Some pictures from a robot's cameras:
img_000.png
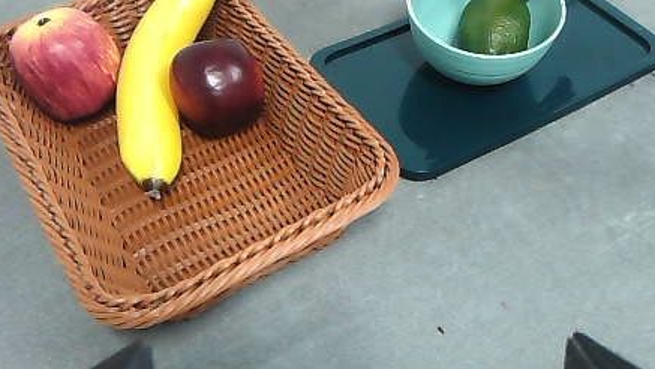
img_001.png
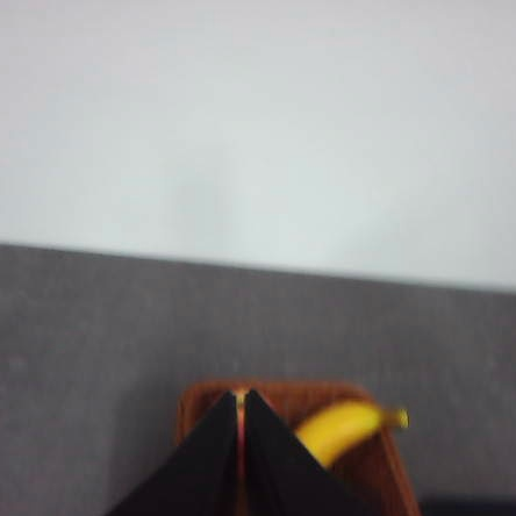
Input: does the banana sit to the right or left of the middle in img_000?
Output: left
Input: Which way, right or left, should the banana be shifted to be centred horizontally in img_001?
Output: left
